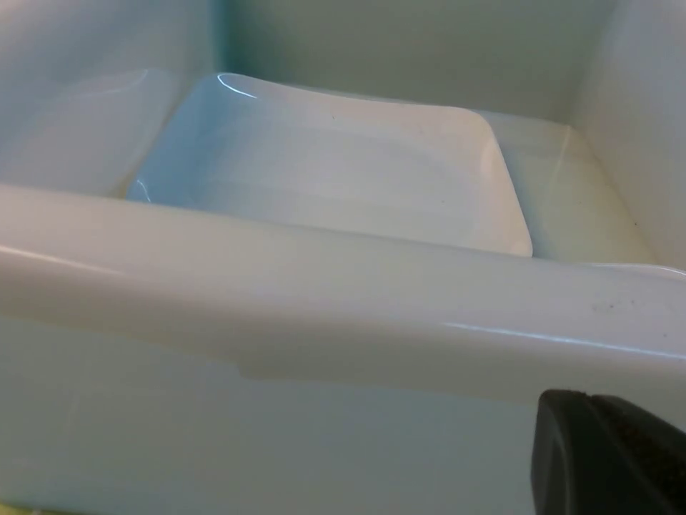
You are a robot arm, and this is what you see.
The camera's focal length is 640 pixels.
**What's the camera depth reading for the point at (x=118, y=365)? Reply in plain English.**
The estimated depth of the point at (x=118, y=365) from the camera is 16.6 centimeters.

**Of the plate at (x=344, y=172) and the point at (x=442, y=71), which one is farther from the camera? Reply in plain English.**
For the point at (x=442, y=71) versus the plate at (x=344, y=172), the deeper object is the point at (x=442, y=71).

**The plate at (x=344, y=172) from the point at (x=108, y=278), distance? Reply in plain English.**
The distance from the plate at (x=344, y=172) to the point at (x=108, y=278) is 34.7 centimeters.

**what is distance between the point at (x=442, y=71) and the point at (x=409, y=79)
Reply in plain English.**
Straight-line distance, the point at (x=442, y=71) to the point at (x=409, y=79): 2.8 centimeters.

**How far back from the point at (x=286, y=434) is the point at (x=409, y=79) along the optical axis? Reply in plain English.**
The difference in camera distance, the point at (x=409, y=79) minus the point at (x=286, y=434), is 37.9 centimeters.

